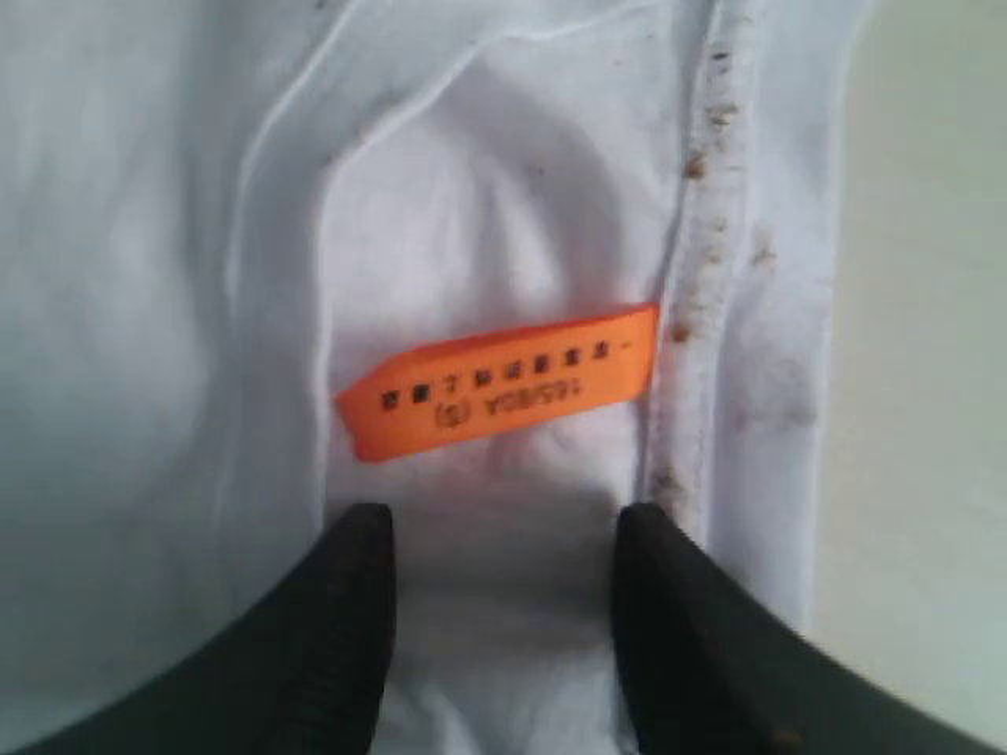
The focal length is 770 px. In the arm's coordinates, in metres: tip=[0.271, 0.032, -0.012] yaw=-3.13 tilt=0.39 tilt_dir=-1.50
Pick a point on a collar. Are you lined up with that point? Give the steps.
Collar: at (700, 283)
Spot straight below the gripper: (510, 560)
Gap right in the image ≈ 0.030 m
Gap up in the image ≈ 0.045 m
Image right, in the arm's axes = (cos(yaw), sin(yaw)) = (cos(-3.13), sin(-3.13)) = (-1.000, -0.012)
Image up, in the arm's axes = (-sin(yaw), cos(yaw)) = (0.012, -1.000)
Move = gap right × image right + gap up × image up = 0.030 × (-1.000, -0.012) + 0.045 × (0.012, -1.000) = (-0.029, -0.045) m
New position = tip + move = (0.271, 0.032) + (-0.029, -0.045) = (0.242, -0.013) m
Distance to move = √((-0.029)² + (-0.045)²) = 0.054 m
Lined up (within 0.02 m)? 0.054 ≥ 0.02, so no
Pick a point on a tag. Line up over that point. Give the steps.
Tag: at (496, 381)
Spot straight below the gripper: (510, 560)
Gap right in the image ≈ -0.003 m
Gap up in the image ≈ 0.028 m
Image right, in the arm's axes = (cos(yaw), sin(yaw)) = (cos(-3.13), sin(-3.13)) = (-1.000, -0.012)
Image up, in the arm's axes = (-sin(yaw), cos(yaw)) = (0.012, -1.000)
Move = gap right × image right + gap up × image up = -0.003 × (-1.000, -0.012) + 0.028 × (0.012, -1.000) = (0.003, -0.028) m
New position = tip + move = (0.271, 0.032) + (0.003, -0.028) = (0.274, 0.004) m
Distance to move = √(0.003² + (-0.028)²) = 0.028 m
Already lined up (within 0.02 m)? 0.028 ≥ 0.02, so no
